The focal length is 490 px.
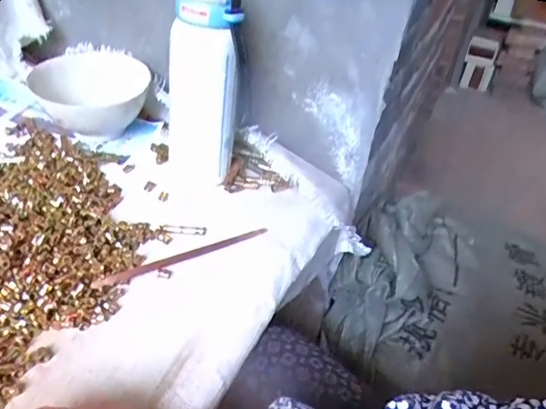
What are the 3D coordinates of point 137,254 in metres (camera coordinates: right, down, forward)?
(-0.138, 0.051, 0.496)

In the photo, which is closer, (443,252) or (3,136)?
(3,136)

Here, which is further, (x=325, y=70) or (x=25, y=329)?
(x=325, y=70)

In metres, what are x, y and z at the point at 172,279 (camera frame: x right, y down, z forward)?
(-0.098, 0.073, 0.475)

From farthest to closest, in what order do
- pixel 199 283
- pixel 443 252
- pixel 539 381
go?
pixel 443 252 → pixel 539 381 → pixel 199 283

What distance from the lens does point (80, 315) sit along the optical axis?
16.77 inches

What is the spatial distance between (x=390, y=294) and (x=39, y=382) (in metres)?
0.49

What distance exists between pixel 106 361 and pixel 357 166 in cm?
37.7

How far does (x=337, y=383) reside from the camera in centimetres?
42.1

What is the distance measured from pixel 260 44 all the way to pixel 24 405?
440mm

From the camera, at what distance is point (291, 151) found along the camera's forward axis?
0.63 metres

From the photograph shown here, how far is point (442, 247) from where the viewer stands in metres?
0.86

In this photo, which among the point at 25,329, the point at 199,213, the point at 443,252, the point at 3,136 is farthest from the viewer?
the point at 443,252

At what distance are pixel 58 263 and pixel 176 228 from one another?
12.3 cm

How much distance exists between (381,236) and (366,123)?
0.28 metres

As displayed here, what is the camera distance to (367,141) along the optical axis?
0.59 meters

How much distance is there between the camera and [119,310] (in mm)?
440

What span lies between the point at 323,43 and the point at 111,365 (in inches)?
15.32

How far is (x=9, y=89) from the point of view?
713 mm

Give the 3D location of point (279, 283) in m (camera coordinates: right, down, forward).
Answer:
(0.007, 0.079, 0.483)

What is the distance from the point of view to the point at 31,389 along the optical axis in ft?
1.21

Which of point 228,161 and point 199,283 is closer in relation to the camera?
point 199,283

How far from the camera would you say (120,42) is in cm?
66.0
